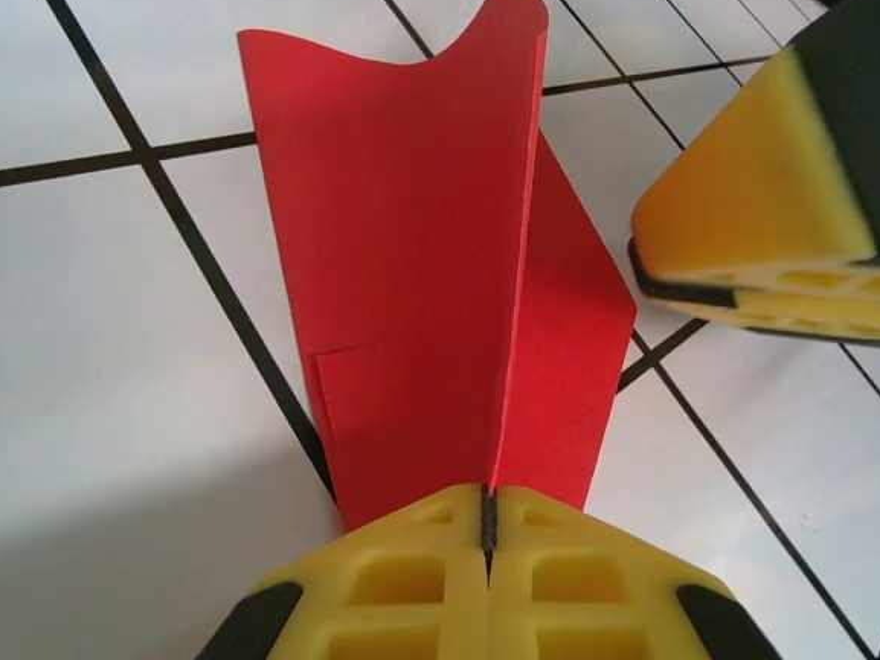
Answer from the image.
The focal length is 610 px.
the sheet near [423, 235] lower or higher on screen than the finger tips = Higher
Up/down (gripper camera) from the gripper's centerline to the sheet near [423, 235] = Up
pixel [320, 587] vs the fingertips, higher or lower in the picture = Lower
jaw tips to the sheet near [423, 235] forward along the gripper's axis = 75 millimeters
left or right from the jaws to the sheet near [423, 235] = Left
